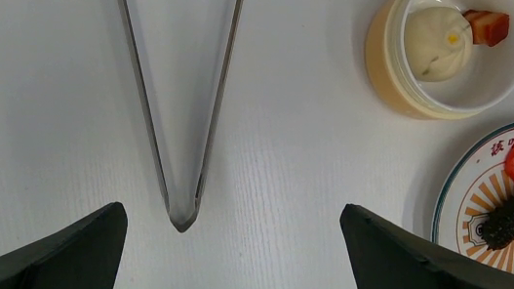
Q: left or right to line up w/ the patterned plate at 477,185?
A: It's right for the patterned plate at 477,185.
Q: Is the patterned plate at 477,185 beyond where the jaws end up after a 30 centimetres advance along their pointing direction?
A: no
